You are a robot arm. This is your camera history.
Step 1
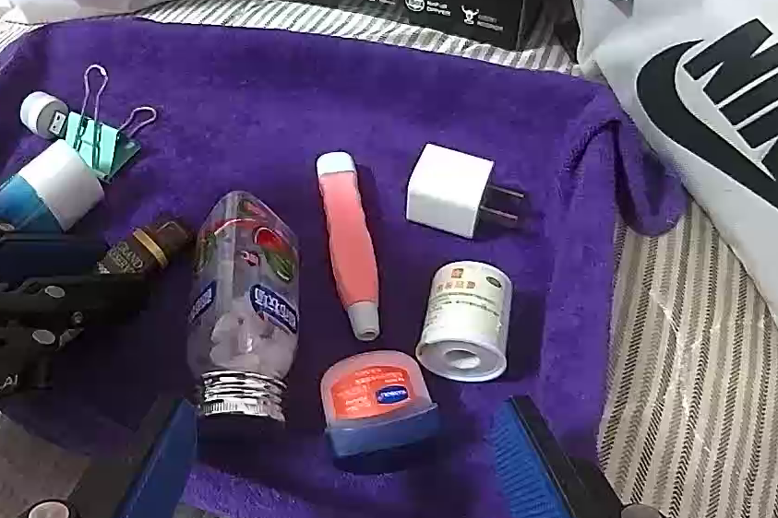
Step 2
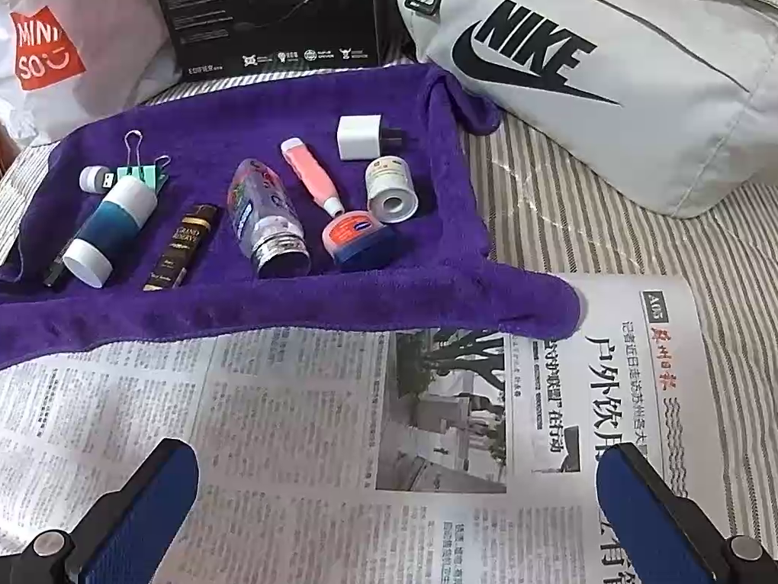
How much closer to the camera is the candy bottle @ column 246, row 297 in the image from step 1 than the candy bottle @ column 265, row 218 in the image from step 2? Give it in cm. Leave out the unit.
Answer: 7.1
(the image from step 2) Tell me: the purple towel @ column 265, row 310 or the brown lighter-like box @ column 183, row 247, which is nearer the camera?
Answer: purple towel
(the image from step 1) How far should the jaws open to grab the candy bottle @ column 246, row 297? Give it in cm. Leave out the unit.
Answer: 3.6
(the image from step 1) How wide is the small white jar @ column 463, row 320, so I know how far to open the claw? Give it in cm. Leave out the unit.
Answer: 2.7
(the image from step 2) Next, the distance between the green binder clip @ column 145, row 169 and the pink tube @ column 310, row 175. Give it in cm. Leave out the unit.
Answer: 13.3
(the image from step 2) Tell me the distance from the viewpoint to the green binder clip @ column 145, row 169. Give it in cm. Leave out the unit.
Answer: 30.4
